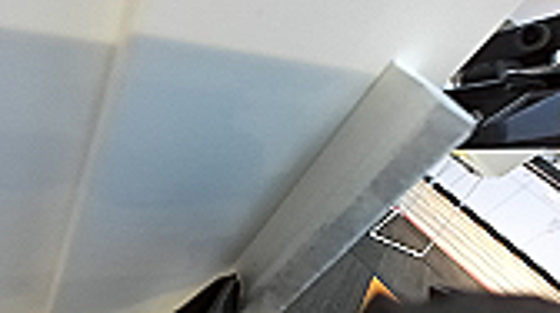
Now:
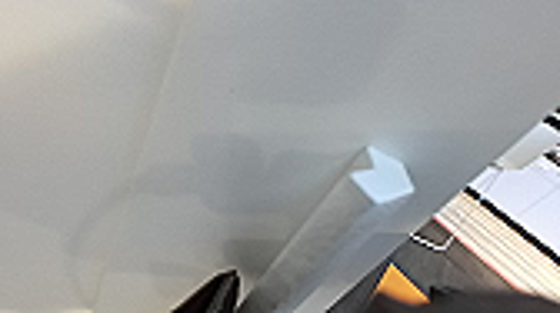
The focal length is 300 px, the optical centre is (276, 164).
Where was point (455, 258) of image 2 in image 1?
[434, 264]
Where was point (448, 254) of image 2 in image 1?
[428, 261]
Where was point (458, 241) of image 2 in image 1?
[435, 245]
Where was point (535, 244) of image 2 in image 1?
[502, 242]
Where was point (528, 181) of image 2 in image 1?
[496, 181]
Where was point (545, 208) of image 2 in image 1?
[511, 206]
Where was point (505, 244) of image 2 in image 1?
[476, 244]
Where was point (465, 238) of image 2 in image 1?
[441, 240]
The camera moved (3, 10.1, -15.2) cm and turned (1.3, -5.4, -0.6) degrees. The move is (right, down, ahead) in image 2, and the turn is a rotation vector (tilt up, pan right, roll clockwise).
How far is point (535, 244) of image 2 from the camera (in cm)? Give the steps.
In image 1: (502, 242)
Lens distortion: small
Corrected for the turn = (502, 242) rotated by (-1.3, 5.4, 0.6) degrees = (551, 259)
Shift in x = 551 - 535 = 16 px
Pixels from centre = 551 - 276 = 275 px
Depth = (focal length * move right - pixels from centre * move ahead) / shift = (300 * 3 - 275 * (-15.2)) / 16 = (900 - (-4180)) / 16 = 5080 / 16 = 317.5 cm
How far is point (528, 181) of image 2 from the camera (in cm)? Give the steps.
In image 1: (496, 181)
Lens distortion: small
Corrected for the turn = (496, 181) rotated by (-1.3, 5.4, 0.6) degrees = (543, 192)
Shift in x = 543 - 528 = 15 px
Pixels from centre = 543 - 276 = 267 px
Depth = (focal length * move right - pixels from centre * move ahead) / shift = (300 * 3 - 267 * (-15.2)) / 15 = (900 - (-4058.4)) / 15 = 4958.4 / 15 = 330.6 cm
